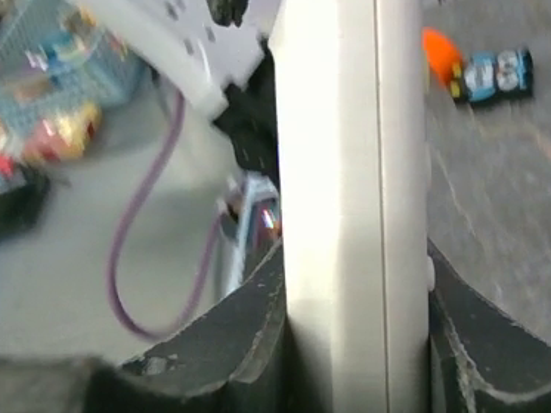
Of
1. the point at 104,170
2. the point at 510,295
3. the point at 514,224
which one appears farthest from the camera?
the point at 104,170

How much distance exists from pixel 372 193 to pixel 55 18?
1024 millimetres

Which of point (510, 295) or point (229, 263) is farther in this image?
point (229, 263)

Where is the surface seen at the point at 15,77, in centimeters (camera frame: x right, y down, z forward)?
(-34.8, -17.7, 91.3)

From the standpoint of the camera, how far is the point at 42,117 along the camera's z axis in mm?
866

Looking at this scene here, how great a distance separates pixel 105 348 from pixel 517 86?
1.384ft

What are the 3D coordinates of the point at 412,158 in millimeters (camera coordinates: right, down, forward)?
(17, -6, 77)

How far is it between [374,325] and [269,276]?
0.04 m

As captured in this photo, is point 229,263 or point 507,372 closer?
point 507,372

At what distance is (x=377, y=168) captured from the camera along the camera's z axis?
0.08 m

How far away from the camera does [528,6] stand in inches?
23.09

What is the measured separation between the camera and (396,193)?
77mm

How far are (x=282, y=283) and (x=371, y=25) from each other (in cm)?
5.0

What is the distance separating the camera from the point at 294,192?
0.269ft

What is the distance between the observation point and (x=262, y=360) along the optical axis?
0.08 meters

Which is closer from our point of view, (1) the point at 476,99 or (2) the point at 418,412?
(2) the point at 418,412

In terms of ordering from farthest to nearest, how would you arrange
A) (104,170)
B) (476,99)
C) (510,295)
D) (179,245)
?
(104,170), (179,245), (476,99), (510,295)

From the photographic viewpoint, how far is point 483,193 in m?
0.49

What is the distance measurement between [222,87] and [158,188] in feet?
0.88

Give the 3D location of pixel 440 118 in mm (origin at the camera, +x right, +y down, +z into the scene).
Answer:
(149, -79, 556)

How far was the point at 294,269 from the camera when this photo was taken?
0.276 ft

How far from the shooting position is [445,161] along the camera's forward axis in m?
0.53

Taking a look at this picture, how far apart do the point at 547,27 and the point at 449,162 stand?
0.17 meters
